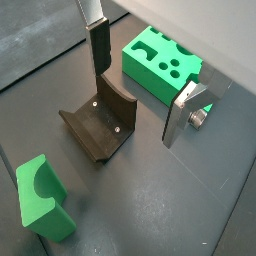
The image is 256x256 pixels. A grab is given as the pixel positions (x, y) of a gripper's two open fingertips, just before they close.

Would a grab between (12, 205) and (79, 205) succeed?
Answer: Yes

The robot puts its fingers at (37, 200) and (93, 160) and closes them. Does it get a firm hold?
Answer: No

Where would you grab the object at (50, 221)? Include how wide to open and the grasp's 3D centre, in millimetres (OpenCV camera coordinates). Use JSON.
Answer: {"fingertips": [[11, 209], [65, 182]], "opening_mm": 70, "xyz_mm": [-115, 68, 209]}

